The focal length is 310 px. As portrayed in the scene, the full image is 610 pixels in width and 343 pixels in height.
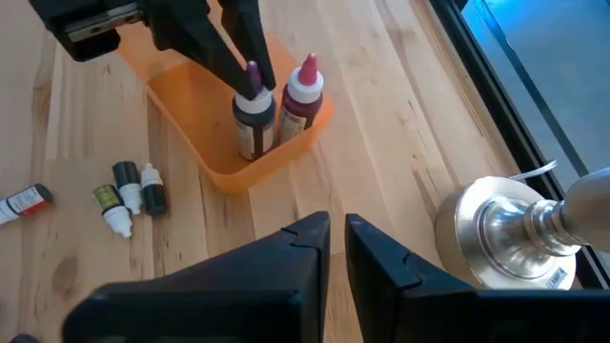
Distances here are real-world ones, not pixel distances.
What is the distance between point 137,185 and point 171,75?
13.6 cm

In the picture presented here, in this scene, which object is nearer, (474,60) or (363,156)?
(363,156)

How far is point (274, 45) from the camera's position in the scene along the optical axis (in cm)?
35.0

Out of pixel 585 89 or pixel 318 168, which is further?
pixel 585 89

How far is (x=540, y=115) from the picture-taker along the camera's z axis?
5.333 feet

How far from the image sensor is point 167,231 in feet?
0.90

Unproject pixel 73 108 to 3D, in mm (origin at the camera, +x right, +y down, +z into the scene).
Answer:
(-236, -64, 305)

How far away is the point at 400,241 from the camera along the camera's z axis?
1.007 feet

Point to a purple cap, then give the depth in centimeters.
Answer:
(254, 76), 21.4 centimeters

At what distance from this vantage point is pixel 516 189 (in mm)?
314

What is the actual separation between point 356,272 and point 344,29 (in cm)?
39.9

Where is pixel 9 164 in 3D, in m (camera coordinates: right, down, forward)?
(-0.269, -0.007, 0.273)

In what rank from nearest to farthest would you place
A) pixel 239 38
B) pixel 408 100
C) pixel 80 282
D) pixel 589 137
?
pixel 239 38
pixel 80 282
pixel 408 100
pixel 589 137

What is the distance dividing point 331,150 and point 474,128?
0.624 feet

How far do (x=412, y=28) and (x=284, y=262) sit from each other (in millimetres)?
461

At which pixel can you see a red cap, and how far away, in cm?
[308,71], 23.0 cm

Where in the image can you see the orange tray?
(224, 171)

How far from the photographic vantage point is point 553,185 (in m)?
0.34

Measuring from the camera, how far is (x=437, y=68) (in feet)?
1.37

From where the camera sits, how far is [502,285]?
27.1 cm
